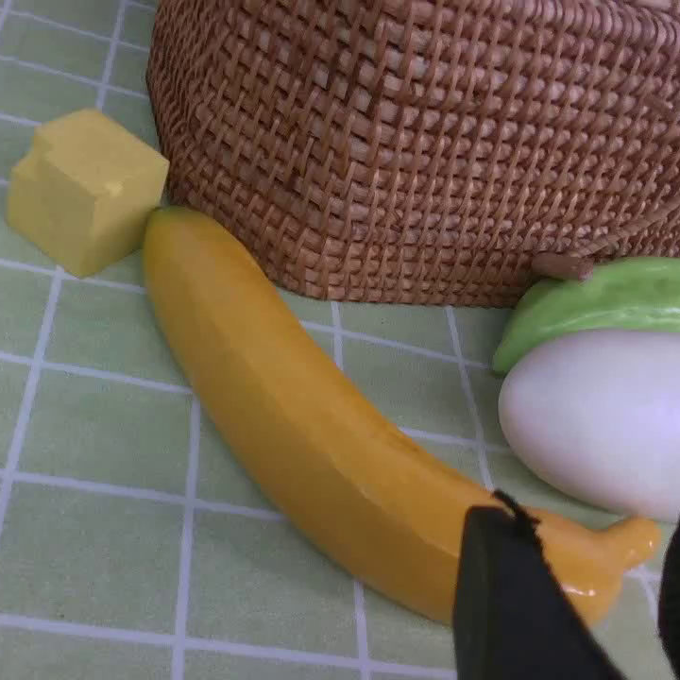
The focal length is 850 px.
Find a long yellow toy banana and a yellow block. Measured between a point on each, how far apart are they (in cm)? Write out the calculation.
Long yellow toy banana: pixel (367, 494), depth ≈ 21.9 cm
Yellow block: pixel (86, 180), depth ≈ 25.9 cm
Offset across the image ≈ 12.0 cm
Depth offset = 25.9 - 21.9 = 4.0 cm
Total distance = √(offset across the image² + depth offset²) = √(12.0² + 4.0²) = 12.6 cm
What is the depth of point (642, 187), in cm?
30.1
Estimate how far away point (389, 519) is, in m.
0.217
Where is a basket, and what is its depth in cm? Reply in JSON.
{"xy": [438, 149], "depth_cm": 27.1}
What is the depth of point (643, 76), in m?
0.266
